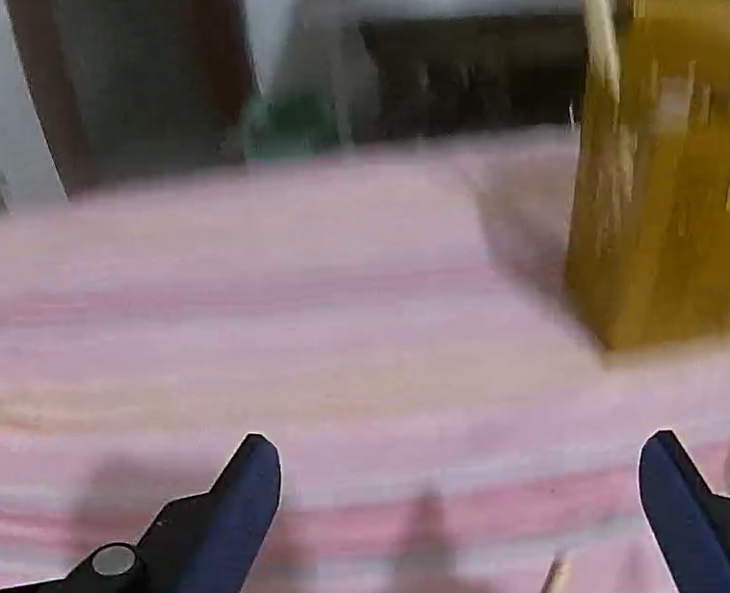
The z-distance from the camera to the pink striped tablecloth at <167, 352> is 0.30 m.
The z-distance from the camera to the spot at <107, 90> is 1.48 m.
The z-distance from the camera to the spot at <384, 521> is 0.23 m.
